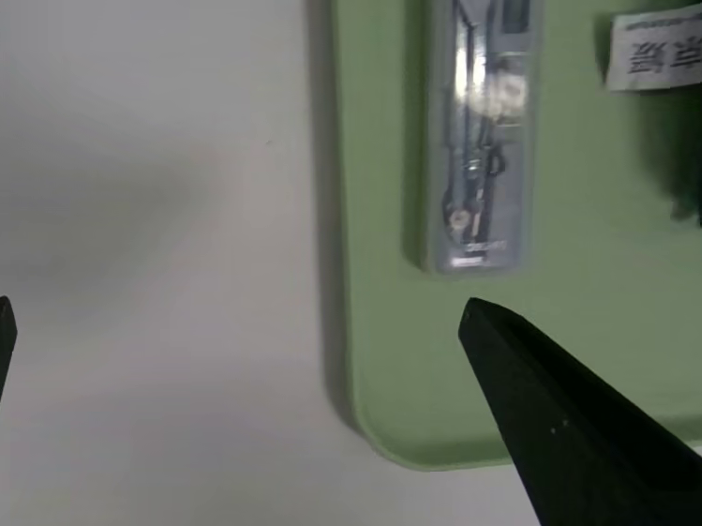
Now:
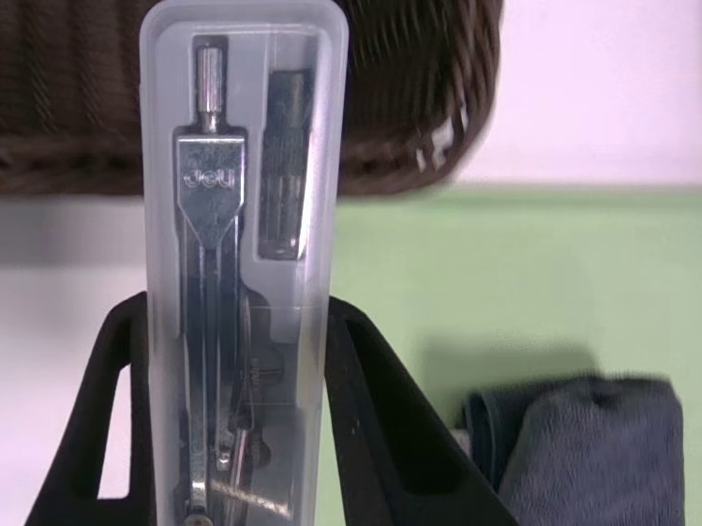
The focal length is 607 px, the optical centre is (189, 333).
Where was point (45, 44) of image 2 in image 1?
out of view
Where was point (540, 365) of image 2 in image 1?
out of view
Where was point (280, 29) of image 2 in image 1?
out of view
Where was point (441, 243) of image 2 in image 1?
out of view
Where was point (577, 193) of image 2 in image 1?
out of view
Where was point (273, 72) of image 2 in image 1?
out of view
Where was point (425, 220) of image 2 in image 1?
out of view
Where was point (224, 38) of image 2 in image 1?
out of view
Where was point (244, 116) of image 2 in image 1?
out of view
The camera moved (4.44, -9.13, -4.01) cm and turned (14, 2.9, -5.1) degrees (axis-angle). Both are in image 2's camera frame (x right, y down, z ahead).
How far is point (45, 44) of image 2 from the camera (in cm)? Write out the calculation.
Same point in image 1: out of view, so can't triangulate
Depth ~ 26.9 cm
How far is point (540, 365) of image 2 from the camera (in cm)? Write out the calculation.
Same point in image 1: out of view, so can't triangulate
Depth ~ 28.1 cm
